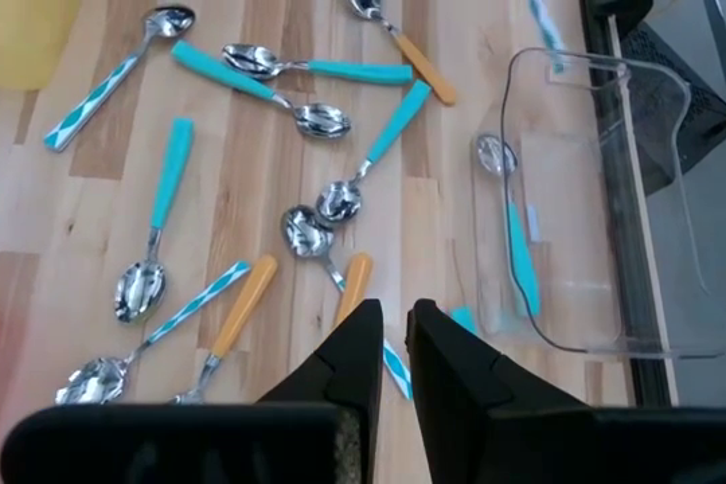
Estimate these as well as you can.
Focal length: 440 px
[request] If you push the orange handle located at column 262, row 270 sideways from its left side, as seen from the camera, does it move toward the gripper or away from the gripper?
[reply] toward the gripper
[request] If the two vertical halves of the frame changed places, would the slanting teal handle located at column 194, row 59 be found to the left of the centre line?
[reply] no
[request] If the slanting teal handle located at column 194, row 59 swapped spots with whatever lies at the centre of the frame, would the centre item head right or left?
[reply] left
